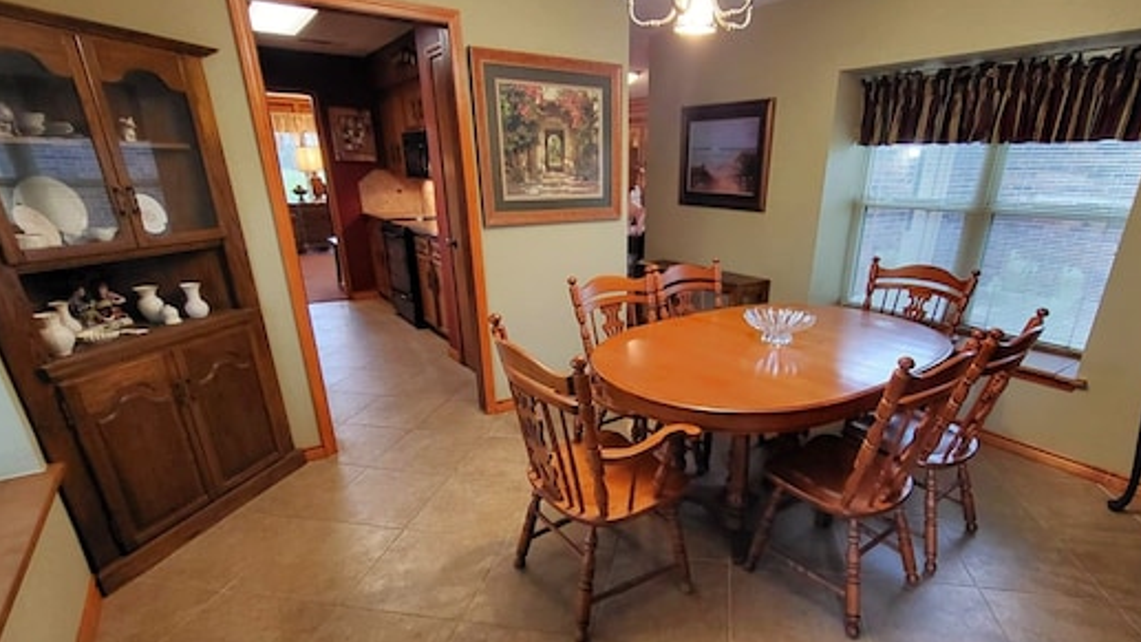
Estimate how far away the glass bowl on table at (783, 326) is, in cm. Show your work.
Endpoints: (743, 316), (815, 321)
Actual size ~ 29.2 cm
Size in the image = sqrt((815 - 743)**2 + (321 - 316)**2) = 72 px
Focal length ~ 550 px
Distance = focal length * actual size / size in the image = 550 * 29.2 / 72 = 223.1 cm
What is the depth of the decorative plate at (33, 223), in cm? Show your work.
Endpoints: (16, 237), (62, 237)
Actual size ~ 14.4 cm
Size in the image = 62 - 16 = 46 px
Distance = focal length * actual size / size in the image = 550 * 14.4 / 46 = 172.2 cm
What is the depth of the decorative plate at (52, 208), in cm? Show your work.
Endpoints: (20, 181), (88, 226)
Actual size ~ 26.9 cm
Size in the image = sqrt((88 - 20)**2 + (226 - 181)**2) = 82 px
Distance = focal length * actual size / size in the image = 550 * 26.9 / 82 = 180.4 cm
